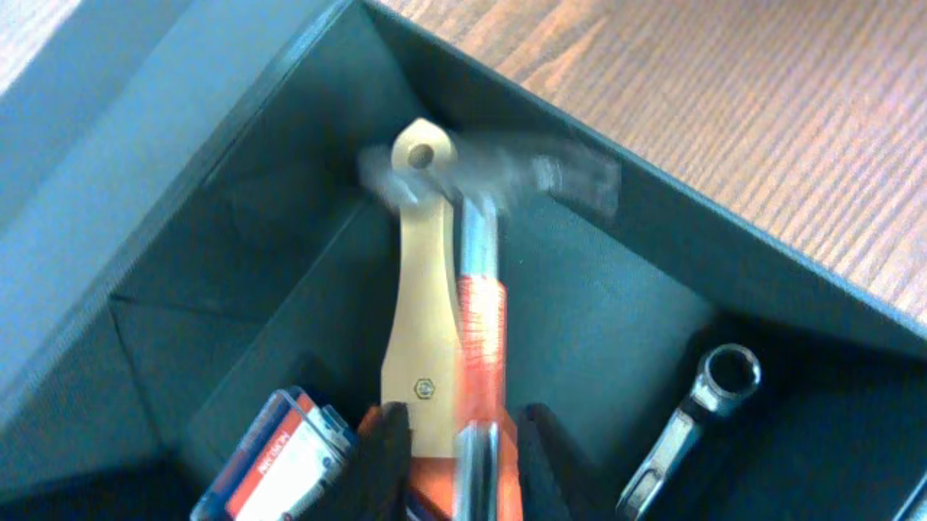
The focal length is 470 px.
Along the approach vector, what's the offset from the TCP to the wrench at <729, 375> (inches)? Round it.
Looks like 2 in.

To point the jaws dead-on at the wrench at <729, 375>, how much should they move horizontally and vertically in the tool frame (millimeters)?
The gripper should go 89 mm to the right and 31 mm down.

